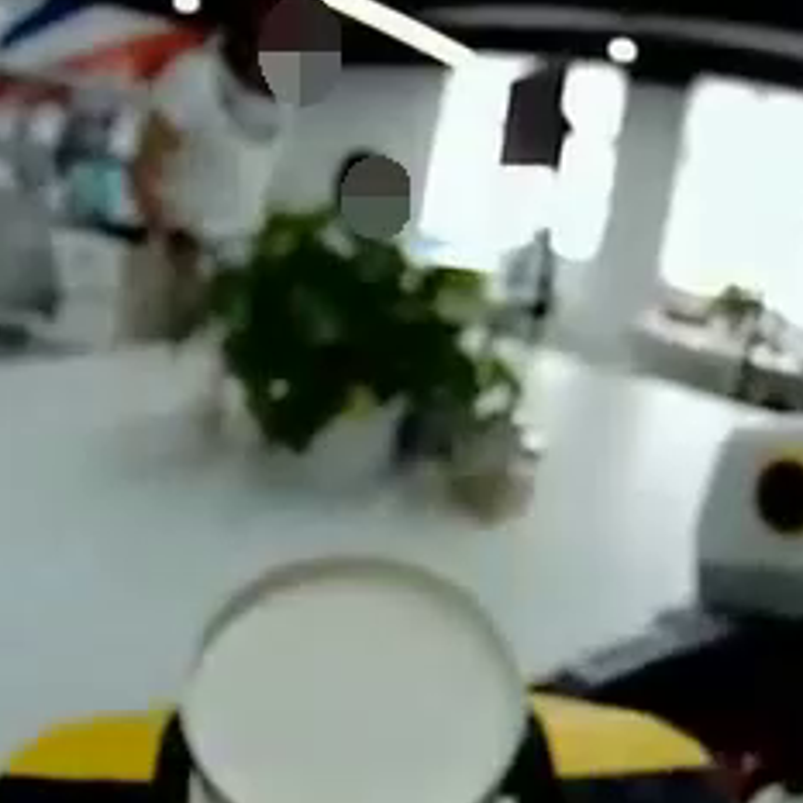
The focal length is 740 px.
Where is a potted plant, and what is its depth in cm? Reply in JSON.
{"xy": [353, 346], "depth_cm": 77.0}
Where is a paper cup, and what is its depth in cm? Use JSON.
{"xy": [353, 708], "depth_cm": 10.2}
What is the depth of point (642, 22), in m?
4.00
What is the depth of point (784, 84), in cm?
416.7
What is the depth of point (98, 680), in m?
0.47
